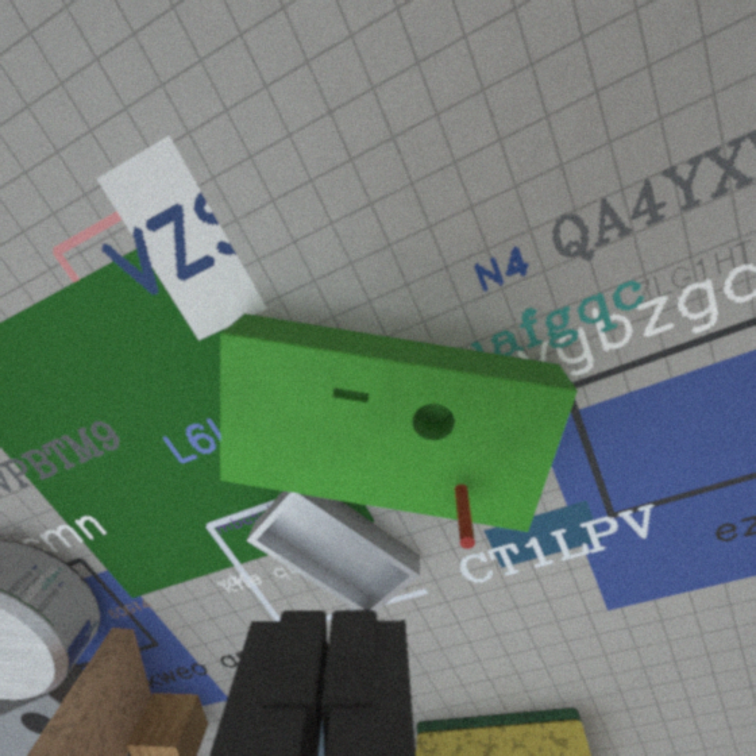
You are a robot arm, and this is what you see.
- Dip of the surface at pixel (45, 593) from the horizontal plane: 90 degrees
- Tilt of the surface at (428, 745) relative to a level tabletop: 90 degrees
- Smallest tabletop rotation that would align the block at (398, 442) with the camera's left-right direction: 8 degrees
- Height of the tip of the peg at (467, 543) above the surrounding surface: 2.9 centimetres
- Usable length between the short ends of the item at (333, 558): 6.7 centimetres
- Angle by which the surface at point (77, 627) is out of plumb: 0 degrees
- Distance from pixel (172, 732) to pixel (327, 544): 16.2 centimetres
